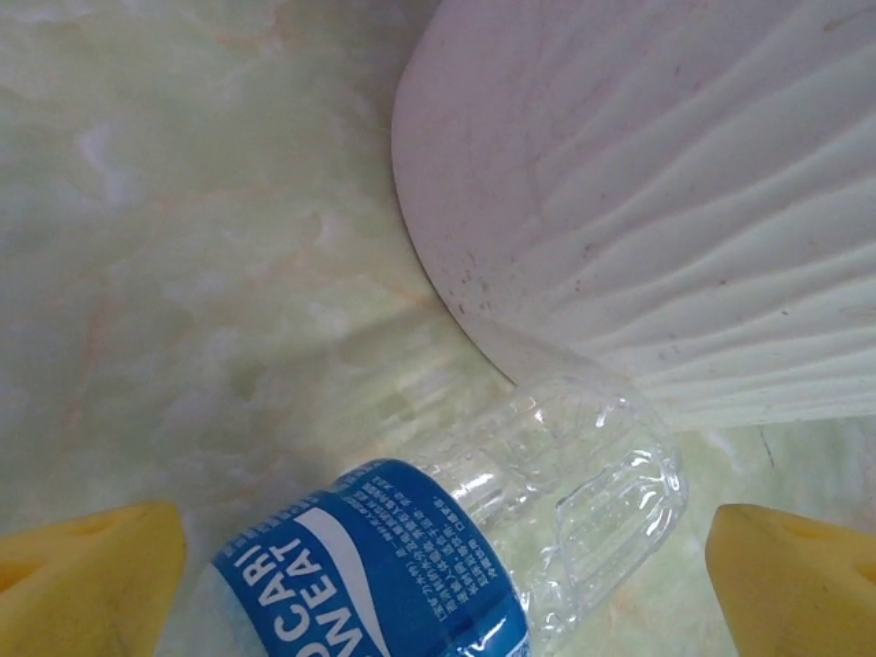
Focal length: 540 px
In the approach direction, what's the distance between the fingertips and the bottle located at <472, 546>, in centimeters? 0.6 centimeters more.
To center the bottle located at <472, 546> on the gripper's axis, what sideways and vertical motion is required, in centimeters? Shift 0.6 centimeters right and 2.0 centimeters down.
